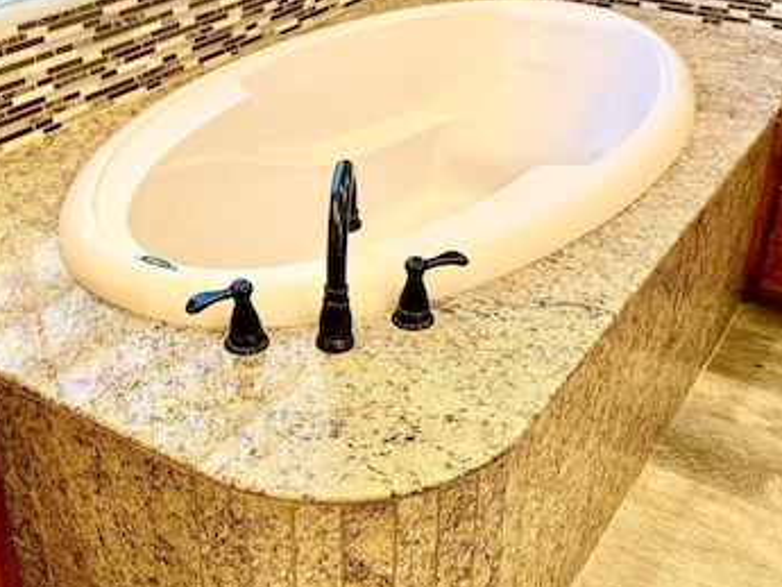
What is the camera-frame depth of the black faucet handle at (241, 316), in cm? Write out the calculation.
Edge pixels: (235, 279), (258, 354)
True size across the view ≈ 10.3 cm
Apparent size = √((258 - 235)² + (354 - 279)²) = 78 px
Focal length ≈ 1060 px
Distance from the camera = focal length · true size / apparent size = 1060 · 10.3 / 78 = 140.0 cm
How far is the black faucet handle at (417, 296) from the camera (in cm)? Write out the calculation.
Edge pixels: (448, 250), (401, 330)
True size across the view ≈ 12.8 cm
Apparent size = √((448 - 401)² + (330 - 250)²) = 93 px
Distance from the camera = focal length · true size / apparent size = 1060 · 12.8 / 93 = 145.9 cm
